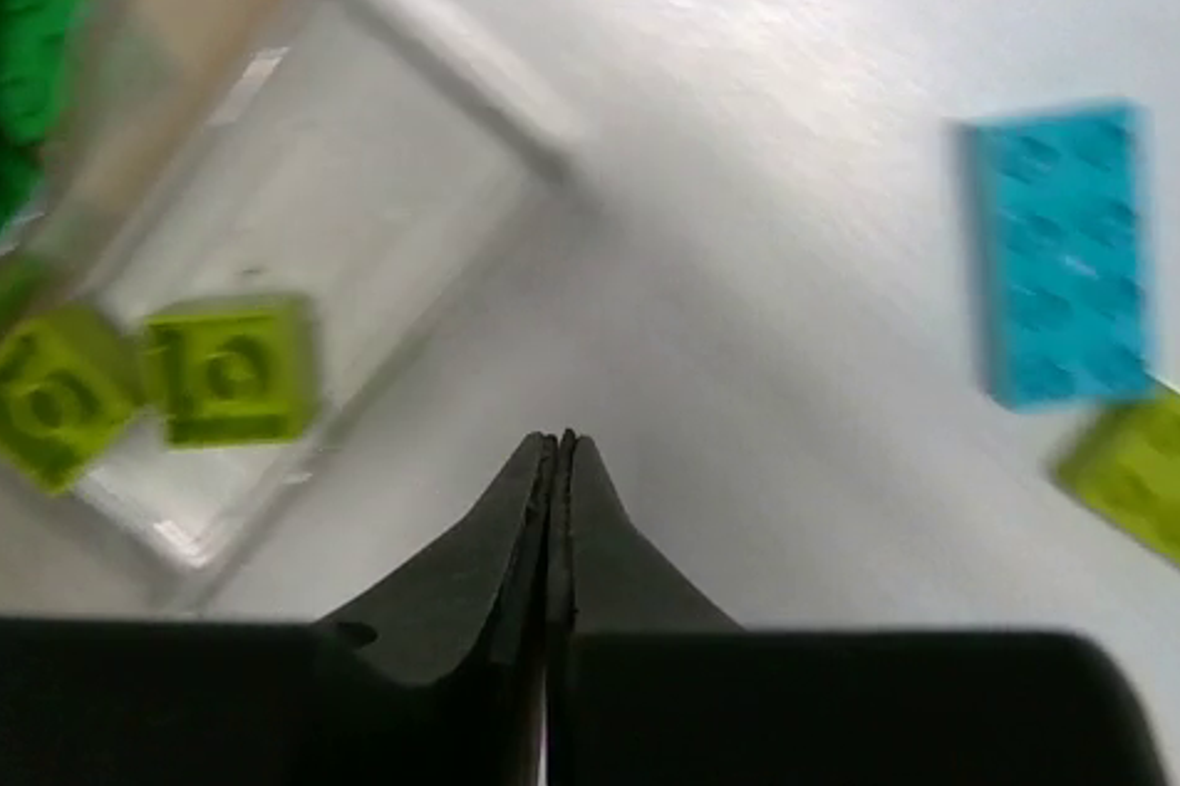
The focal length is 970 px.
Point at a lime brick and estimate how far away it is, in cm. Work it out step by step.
Position in the image: (58, 390)
Edge pixels: (4, 339), (110, 444)
Size in the image = √((110 − 4)² + (444 − 339)²) = 149 px
Actual size ≈ 3.3 cm
Depth = focal length × actual size ÷ size in the image = 970 × 3.3 ÷ 149 = 21.5 cm
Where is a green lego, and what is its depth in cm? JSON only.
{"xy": [1176, 477], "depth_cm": 21.3}
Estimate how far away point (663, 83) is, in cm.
22.3
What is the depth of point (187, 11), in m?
0.227
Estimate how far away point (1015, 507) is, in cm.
23.7
